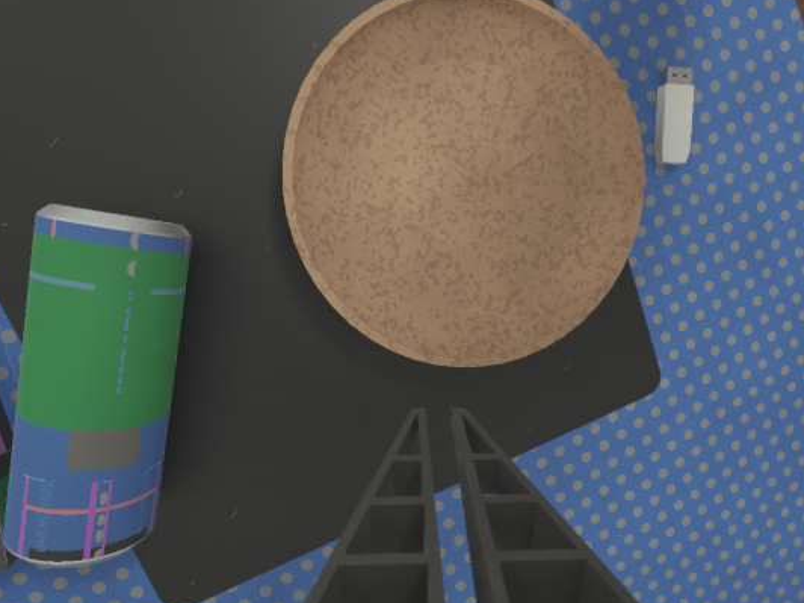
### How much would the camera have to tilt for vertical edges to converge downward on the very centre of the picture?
11°

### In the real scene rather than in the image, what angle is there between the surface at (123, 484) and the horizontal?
44°

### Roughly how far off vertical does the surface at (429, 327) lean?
60°

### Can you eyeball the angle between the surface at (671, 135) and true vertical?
88°

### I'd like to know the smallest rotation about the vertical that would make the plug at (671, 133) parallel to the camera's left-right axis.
90°

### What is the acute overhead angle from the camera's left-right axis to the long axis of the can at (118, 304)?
80°

